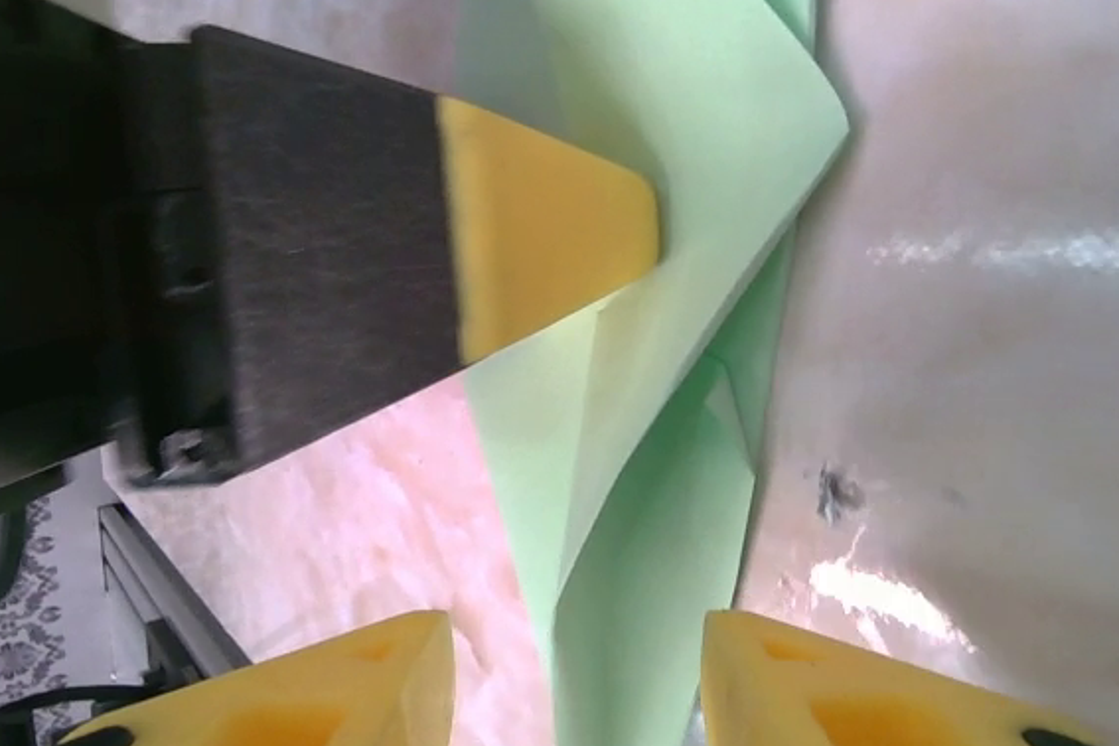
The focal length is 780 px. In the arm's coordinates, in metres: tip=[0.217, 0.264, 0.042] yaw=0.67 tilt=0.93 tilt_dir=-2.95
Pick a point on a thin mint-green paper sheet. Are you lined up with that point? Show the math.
Thin mint-green paper sheet: pixel (638, 20)
Where the gripper would land if it went straight down: (762, 576)
Gap right in the image ≈ -0.023 m
Gap up in the image ≈ 0.086 m
Image right, in the arm's axes = (cos(yaw), sin(yaw)) = (cos(0.67), sin(0.67)) = (0.784, 0.621)
Image up, in the arm's axes = (-sin(yaw), cos(yaw)) = (-0.621, 0.784)
Move = gap right * image right + gap up * image up = -0.023 * (0.784, 0.621) + 0.086 * (-0.621, 0.784) = (-0.071, 0.053) m
Target = tip + move = (0.217, 0.264) + (-0.071, 0.053) = (0.146, 0.317) m
Length of the move = sqrt((-0.071)^2 + 0.053^2) = 0.089 m
Lined up (within 0.02 m)? 0.089 >= 0.02, so no
